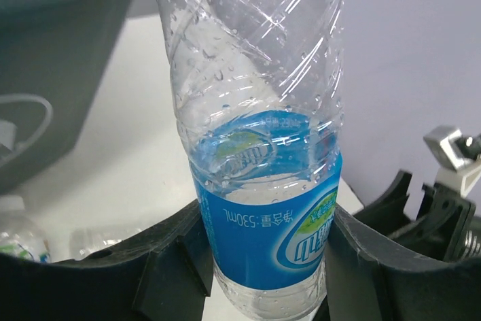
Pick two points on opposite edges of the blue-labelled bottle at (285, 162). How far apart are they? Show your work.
Actual size ~ 4.8 cm
Endpoints: (189, 162), (341, 162)
Size in pixels = 341 - 189 = 152 px
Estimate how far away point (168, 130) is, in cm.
55.0
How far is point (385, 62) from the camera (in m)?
0.65
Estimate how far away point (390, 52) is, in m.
0.64
